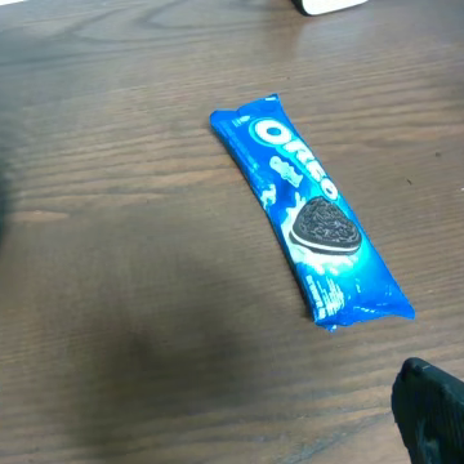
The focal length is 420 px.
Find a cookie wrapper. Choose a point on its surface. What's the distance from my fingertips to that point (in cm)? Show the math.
Where the fingertips would meet: pixel (186, 380), depth ~ 9.5 cm
Cookie wrapper: pixel (352, 294), depth ~ 24.1 cm
Forward = object depth - fingertip depth = 24.1 - 9.5 = 14.6 cm
Right of the fingertips ~ 9.4 cm
Down from the fingertips ~ 0.2 cm
Distance = sqrt(forward**2 + right**2 + down**2) = sqrt(14.6**2 + 9.4**2 + 0.2**2) = 17.4 cm
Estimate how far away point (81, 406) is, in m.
0.240
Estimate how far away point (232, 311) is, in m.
0.265
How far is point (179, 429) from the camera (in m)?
0.230
